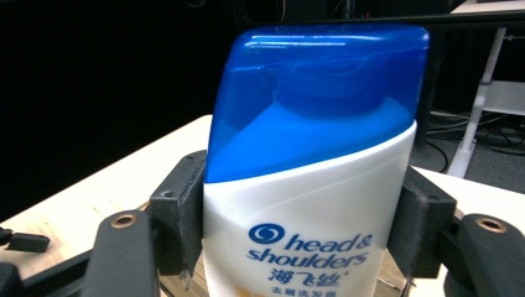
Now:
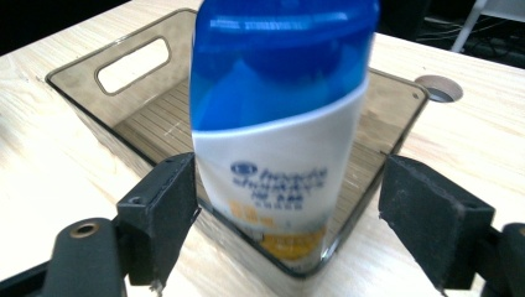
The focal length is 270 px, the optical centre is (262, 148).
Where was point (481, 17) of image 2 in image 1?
[484, 113]
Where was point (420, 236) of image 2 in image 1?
on the gripper
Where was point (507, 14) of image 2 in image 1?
[507, 110]
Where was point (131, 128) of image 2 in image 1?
hidden
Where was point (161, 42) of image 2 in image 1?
hidden
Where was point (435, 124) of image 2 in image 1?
hidden
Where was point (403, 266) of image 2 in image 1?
out of view
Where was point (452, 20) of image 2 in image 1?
[458, 113]
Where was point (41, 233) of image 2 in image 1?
out of view
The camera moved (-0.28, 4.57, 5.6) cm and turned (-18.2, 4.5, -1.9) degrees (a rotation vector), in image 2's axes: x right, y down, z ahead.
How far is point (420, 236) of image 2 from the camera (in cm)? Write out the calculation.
Match in image 1: it moves with the camera, so can't triangulate
Estimated depth ≈ 7.7 cm
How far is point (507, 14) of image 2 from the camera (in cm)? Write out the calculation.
Match in image 1: (507, 110)
Lens distortion: small
With the camera's turn undone = (507, 110) rotated by (18.2, -4.5, 1.9) degrees = (494, 30)
Disparity in y = 30 - 14 = 16 px
Pixels from centre = 30 - 148 = -118 px
Depth = (focal length · move down - pixels from centre · move ahead) / disparity = (270 · 4.57 - (-118) · 5.6) / 16 = (1233.9 - (-660.8)) / 16 = 1894.7 / 16 = 118.4 cm
